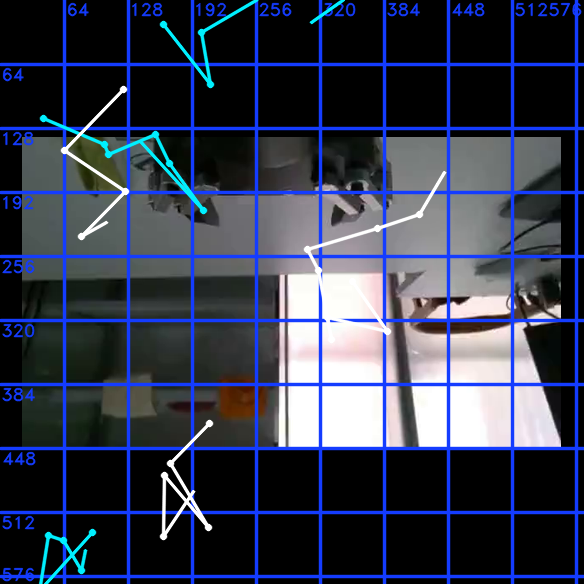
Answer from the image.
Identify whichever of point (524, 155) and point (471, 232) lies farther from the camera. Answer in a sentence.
Of the pair point (524, 155) and point (471, 232), the one farther out is point (471, 232).
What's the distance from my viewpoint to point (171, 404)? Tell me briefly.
The camera depth at point (171, 404) is 3.8 feet.
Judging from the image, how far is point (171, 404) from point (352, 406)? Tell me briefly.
The estimated distance from point (352, 406) to point (171, 404) is 3.2 feet.
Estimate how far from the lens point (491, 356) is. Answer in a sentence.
In this image, the depth of point (491, 356) is roughly 5.5 feet.
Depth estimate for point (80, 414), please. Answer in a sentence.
In this image, the depth of point (80, 414) is roughly 4.2 feet.
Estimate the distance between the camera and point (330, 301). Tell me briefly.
Point (330, 301) lies at roughly 5.8 feet from the camera.
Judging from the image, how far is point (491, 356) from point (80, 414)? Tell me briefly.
distance from point (491, 356) to point (80, 414) is roughly 7.4 feet
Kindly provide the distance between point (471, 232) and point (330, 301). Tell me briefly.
As the crow flies, point (471, 232) to point (330, 301) is 4.4 feet.
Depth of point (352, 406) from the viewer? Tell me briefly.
Point (352, 406) is at a depth of 5.2 feet.
